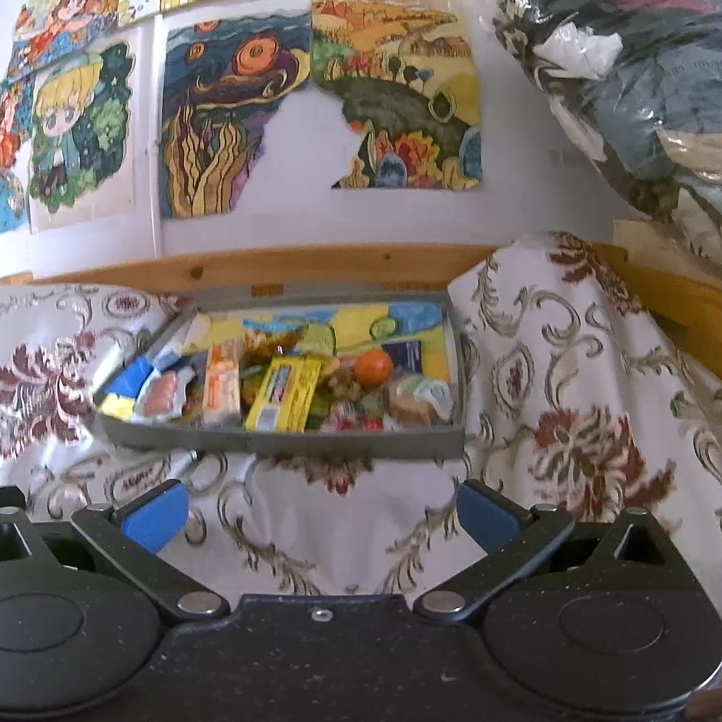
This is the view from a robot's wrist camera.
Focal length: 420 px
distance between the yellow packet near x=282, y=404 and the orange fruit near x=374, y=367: 89 millimetres.
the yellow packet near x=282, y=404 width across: 51 millimetres.
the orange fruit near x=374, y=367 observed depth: 375 millimetres.
